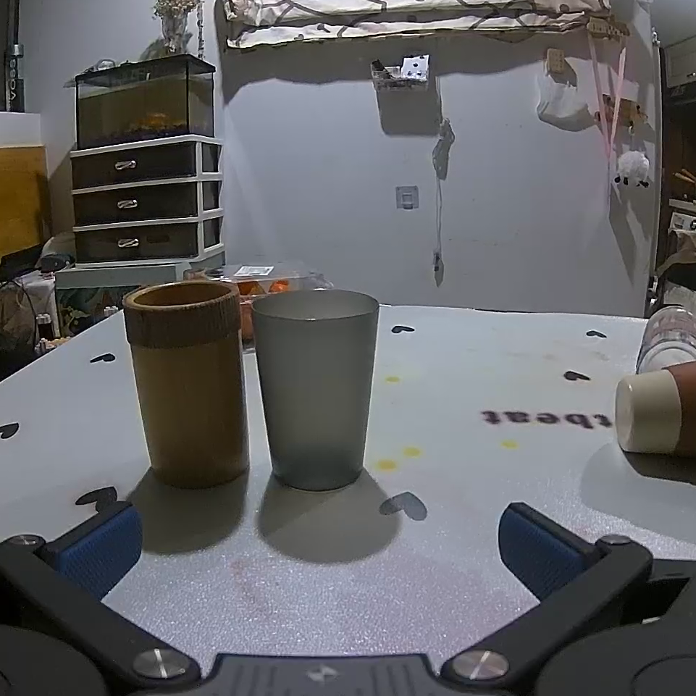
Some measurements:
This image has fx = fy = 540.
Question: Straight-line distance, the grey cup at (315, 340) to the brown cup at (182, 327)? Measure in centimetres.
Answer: 7.4 centimetres.

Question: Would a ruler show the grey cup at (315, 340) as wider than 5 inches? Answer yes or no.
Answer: No.

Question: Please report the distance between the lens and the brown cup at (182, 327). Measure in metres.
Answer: 0.294 metres.

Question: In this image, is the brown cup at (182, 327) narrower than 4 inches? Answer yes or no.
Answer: Yes.

